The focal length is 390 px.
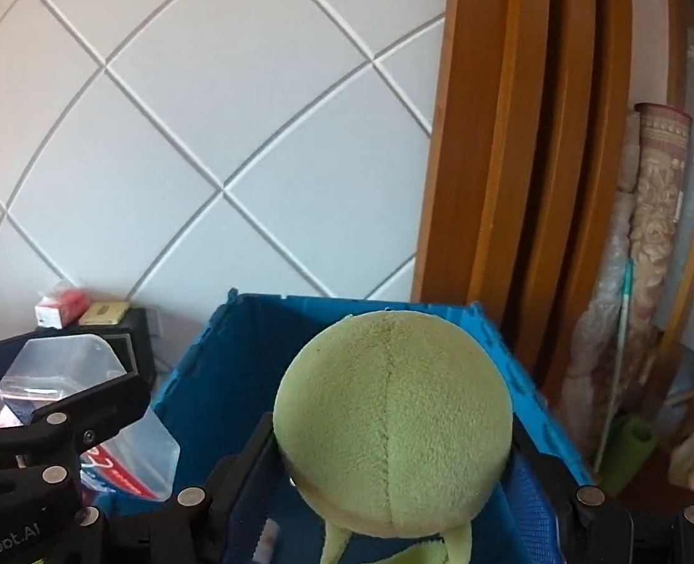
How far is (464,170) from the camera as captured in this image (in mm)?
739

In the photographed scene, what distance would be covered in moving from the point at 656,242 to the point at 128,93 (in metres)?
1.370

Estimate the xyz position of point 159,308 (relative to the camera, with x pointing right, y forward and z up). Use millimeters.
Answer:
(-440, 828, -52)

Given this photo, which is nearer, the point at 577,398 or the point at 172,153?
the point at 172,153

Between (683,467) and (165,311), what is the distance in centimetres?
161.1

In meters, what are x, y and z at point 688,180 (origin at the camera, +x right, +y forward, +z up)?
(1.102, 0.875, 0.376)

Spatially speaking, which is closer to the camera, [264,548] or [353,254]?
[264,548]

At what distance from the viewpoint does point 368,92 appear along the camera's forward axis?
75.8cm

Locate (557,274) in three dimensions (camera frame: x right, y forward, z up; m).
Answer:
(0.495, 0.823, 0.025)

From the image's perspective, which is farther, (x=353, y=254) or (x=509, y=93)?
(x=353, y=254)

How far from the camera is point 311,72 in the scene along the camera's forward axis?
0.724 metres

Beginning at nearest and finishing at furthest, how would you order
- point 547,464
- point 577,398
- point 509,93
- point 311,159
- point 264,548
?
point 547,464 → point 264,548 → point 509,93 → point 311,159 → point 577,398

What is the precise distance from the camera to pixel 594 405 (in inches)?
38.55

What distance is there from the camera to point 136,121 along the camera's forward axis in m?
0.684

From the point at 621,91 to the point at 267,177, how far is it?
862 millimetres

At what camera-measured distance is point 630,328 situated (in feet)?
3.001

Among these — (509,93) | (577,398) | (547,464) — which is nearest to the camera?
(547,464)

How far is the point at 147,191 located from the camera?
2.429 feet

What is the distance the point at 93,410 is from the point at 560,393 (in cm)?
116.0

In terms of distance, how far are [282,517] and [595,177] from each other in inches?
37.60

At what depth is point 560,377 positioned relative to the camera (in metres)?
0.946

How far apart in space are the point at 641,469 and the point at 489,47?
4.713 ft

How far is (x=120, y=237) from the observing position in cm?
75.9
